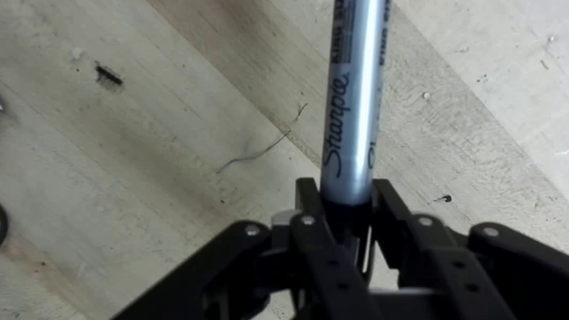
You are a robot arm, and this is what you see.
sensor-to-grey-silver Sharpie at <357, 80> distance - 14.2 cm
farther object (pixel <563, 272> | pixel <152, 92>) - pixel <152, 92>
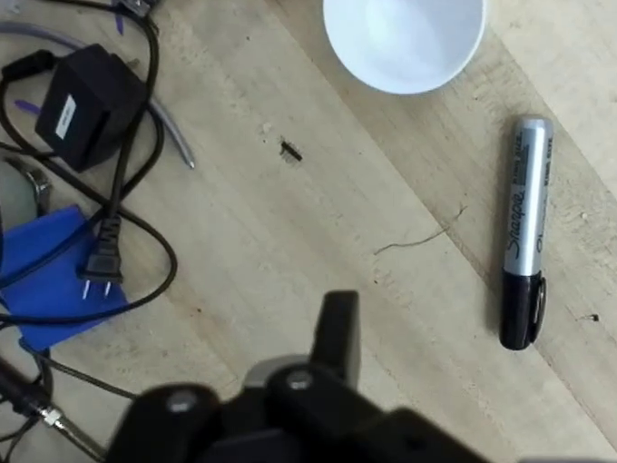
sensor-to-black marker at <526, 222> distance - 35.9 cm
farther object (the white mug at <405, 9> | pixel <140, 279>) - pixel <140, 279>
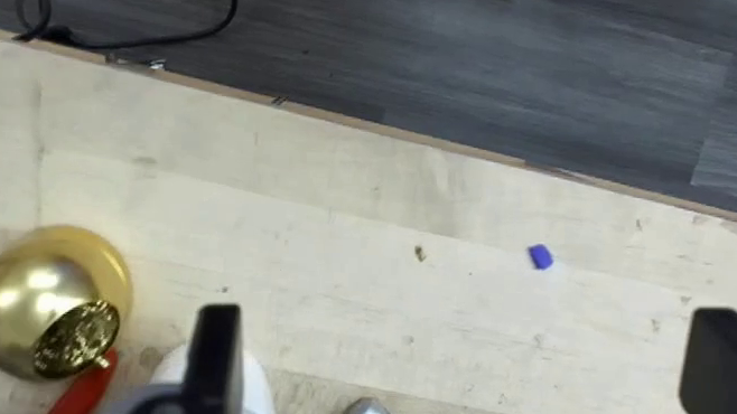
sensor-to-pixel <73, 153> distance - 40.2 cm
farther object (pixel <687, 209> | pixel <565, 152>) - pixel <565, 152>
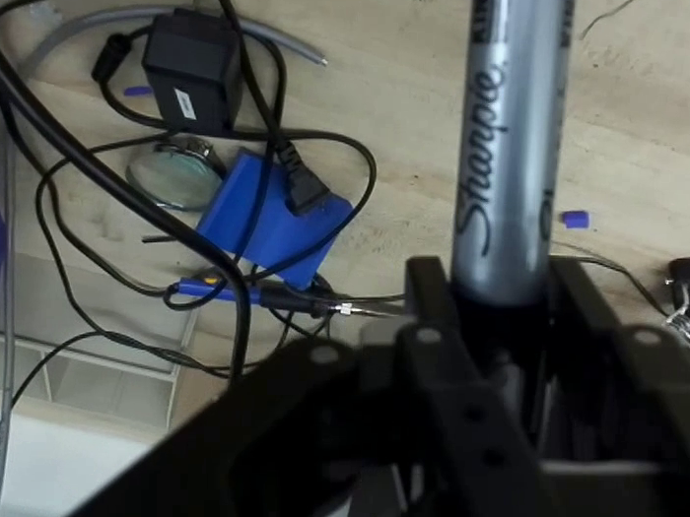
sensor-to-marker at <515, 122> distance - 14.1 cm
farther object (pixel <25, 98> | pixel <129, 392>) - pixel <129, 392>
